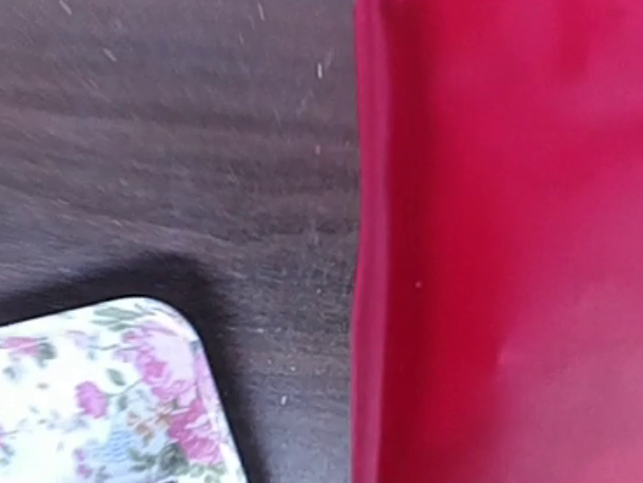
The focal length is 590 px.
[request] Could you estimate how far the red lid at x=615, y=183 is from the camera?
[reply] Looking through the camera, the red lid at x=615, y=183 is about 6.8 in away.
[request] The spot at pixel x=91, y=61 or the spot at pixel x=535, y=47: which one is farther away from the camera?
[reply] Out of the spot at pixel x=91, y=61 and the spot at pixel x=535, y=47, the one further from the camera is the spot at pixel x=91, y=61.
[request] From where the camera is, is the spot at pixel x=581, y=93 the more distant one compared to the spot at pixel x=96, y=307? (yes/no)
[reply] No
